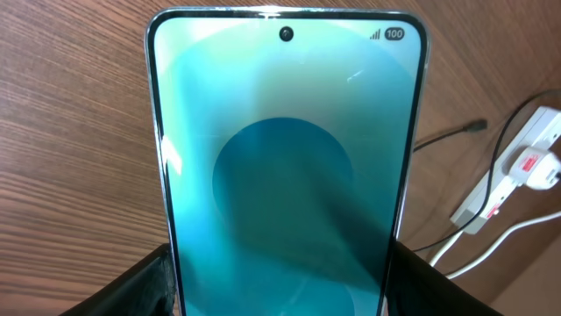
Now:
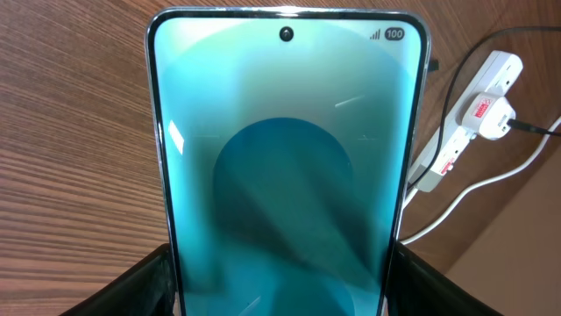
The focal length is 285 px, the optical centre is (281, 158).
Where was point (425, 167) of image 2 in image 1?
[473, 213]
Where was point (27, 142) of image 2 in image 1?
[161, 204]
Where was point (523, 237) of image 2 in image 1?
out of view
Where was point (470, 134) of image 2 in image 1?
[516, 183]
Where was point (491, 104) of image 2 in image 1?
[539, 159]
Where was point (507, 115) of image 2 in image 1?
[555, 169]
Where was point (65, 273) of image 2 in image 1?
hidden
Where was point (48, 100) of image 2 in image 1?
hidden
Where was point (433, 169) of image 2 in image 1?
[481, 215]
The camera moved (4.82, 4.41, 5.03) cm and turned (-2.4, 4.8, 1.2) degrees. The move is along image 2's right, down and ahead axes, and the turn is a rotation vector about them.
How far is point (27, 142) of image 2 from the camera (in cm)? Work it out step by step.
Match in image 1: (161, 204)
Lens distortion: small
Corrected for the turn = (161, 204) rotated by (2.4, -4.8, -1.2) degrees = (134, 196)
Disparity in x = 134 − 27 = 107 px
Pixels from centre = 134 − 281 = -147 px
Depth = (focal length × move right − pixels from centre × move ahead) ÷ disparity = (285 × 4.82 − (-147) × 5.03) ÷ 107 = (1373.7 − (-739.41)) ÷ 107 = 2113.11 ÷ 107 = 19.7 cm
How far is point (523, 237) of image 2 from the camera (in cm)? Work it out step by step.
Match in image 1: out of view, so can't triangulate
Depth ≈ 61.0 cm
